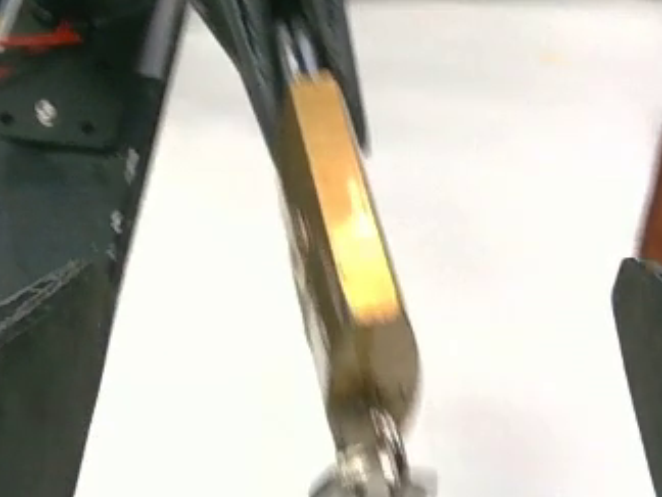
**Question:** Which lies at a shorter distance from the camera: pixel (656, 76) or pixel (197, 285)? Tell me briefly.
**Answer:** That's pixel (197, 285).

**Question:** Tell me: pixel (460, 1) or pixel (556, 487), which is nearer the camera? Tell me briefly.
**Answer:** Pixel (556, 487), by the look of it.

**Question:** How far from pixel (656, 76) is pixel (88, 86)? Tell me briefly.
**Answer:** That's roughly 0.310 m.

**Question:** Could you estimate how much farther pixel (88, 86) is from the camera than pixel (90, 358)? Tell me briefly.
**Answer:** The gap is 0.310 m.

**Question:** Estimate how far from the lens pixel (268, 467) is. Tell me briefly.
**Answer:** 0.381 m from the camera.

